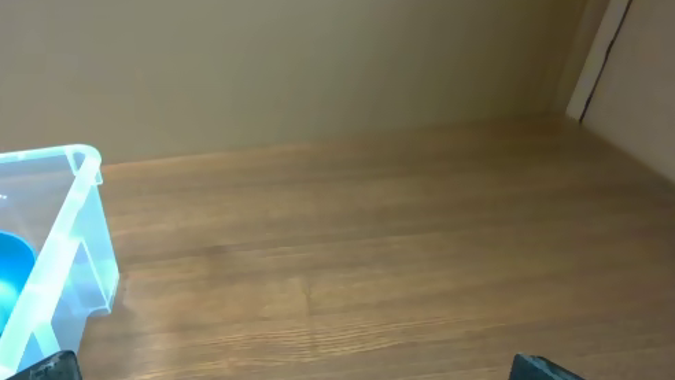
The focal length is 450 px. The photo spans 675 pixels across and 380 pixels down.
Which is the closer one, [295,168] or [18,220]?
[18,220]

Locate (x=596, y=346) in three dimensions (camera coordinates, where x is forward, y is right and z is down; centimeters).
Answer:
(37.9, 21.5, 13.1)

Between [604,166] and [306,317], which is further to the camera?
[604,166]

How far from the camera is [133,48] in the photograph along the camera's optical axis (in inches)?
21.93

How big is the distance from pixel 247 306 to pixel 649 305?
368 mm

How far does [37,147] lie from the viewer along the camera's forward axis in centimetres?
59.6

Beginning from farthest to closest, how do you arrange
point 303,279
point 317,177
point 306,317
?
point 317,177 > point 303,279 > point 306,317

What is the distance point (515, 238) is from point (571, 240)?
0.190 ft

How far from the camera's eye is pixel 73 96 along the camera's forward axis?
1.872 ft

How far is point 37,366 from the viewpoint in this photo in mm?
76

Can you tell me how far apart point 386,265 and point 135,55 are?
1.352ft

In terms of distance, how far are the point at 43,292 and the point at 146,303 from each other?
170 mm

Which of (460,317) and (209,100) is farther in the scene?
(209,100)

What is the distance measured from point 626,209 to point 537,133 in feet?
0.638

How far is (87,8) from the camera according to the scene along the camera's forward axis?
51.9 cm

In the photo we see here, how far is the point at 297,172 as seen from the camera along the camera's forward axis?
24.00 inches

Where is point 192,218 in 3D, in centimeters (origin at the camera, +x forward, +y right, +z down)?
(52.3, -17.4, 3.5)

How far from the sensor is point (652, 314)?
0.408 metres

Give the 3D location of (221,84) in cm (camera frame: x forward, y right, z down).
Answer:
(61.0, -16.0, -14.5)

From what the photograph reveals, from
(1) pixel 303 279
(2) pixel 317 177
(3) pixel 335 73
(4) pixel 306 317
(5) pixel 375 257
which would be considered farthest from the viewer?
(3) pixel 335 73

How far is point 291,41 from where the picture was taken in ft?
1.971

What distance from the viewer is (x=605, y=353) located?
1.222ft

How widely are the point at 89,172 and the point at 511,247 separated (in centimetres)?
41.8
